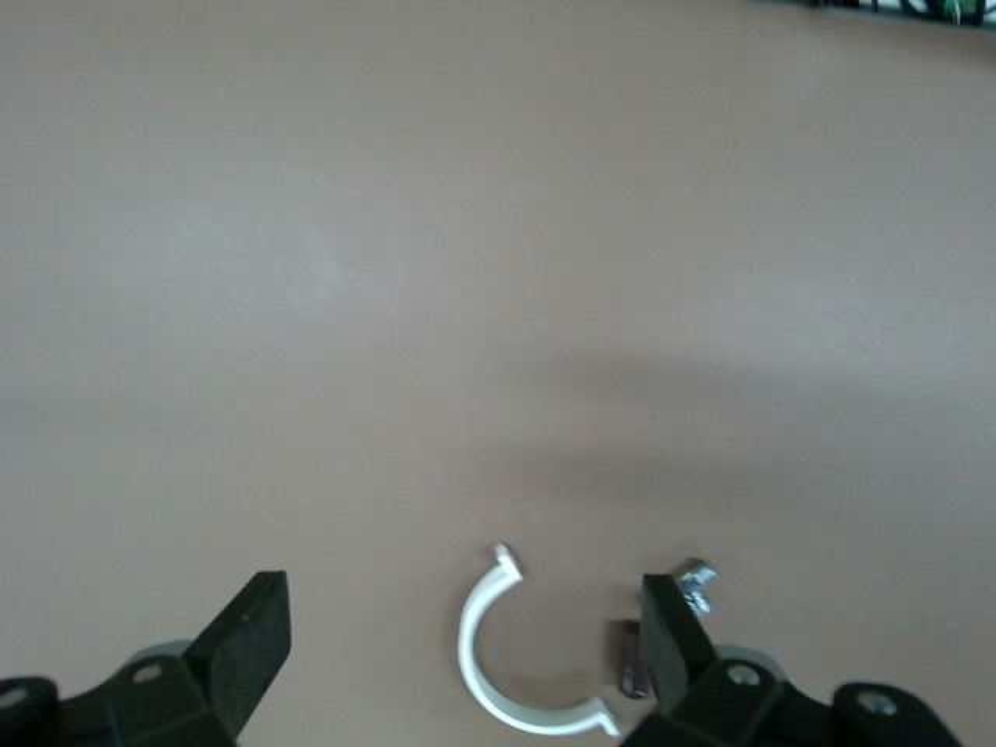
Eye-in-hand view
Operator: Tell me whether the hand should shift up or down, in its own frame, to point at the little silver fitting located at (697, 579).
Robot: The gripper should go down.
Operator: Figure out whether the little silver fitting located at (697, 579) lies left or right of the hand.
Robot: Right, I think.
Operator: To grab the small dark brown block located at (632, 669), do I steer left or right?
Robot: Right!
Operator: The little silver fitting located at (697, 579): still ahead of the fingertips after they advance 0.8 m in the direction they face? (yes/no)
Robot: no
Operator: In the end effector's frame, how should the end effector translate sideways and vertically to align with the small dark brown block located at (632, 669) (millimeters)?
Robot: Shift 125 mm right and 227 mm down.
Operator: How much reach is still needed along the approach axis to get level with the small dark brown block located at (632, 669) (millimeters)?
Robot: Roughly 351 mm.
